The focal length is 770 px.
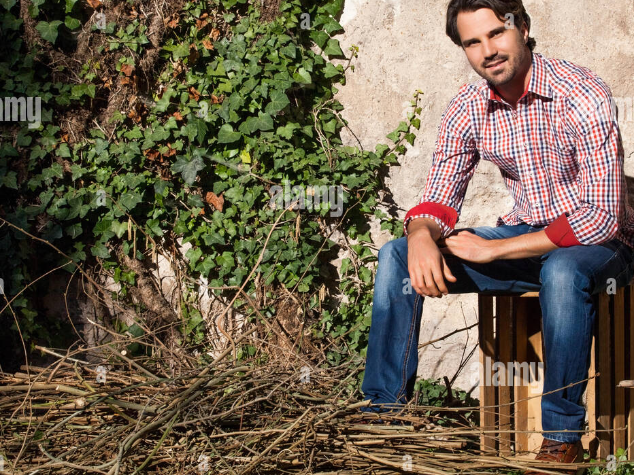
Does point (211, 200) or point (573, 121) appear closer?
point (573, 121)

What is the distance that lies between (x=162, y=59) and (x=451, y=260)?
6.80 ft

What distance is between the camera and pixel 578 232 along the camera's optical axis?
8.87ft

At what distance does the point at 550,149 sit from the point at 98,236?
2368mm

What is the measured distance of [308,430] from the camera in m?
2.31

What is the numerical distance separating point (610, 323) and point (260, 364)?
57.3 inches

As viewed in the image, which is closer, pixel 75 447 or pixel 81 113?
pixel 75 447

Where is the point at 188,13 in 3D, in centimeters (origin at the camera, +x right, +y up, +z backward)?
(-69, 120, -409)

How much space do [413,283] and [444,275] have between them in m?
0.15

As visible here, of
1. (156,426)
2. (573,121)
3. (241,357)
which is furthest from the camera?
(241,357)

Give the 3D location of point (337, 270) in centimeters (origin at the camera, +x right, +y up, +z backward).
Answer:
(11, -17, -411)

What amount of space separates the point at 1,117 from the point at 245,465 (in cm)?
262

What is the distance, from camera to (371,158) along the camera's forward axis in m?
4.00

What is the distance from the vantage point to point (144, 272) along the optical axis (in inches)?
162

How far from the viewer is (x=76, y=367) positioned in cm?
264

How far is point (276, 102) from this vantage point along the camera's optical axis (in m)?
3.95

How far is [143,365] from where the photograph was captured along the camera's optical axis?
9.57 ft

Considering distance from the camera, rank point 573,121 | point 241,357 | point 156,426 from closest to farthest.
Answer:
point 156,426 < point 573,121 < point 241,357

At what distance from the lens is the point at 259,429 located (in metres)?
2.44

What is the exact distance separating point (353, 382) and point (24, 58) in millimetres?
2550

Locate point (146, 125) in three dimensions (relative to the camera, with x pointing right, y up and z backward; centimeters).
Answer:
(-93, 61, -415)

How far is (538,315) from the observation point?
334cm

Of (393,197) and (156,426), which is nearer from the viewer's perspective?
(156,426)
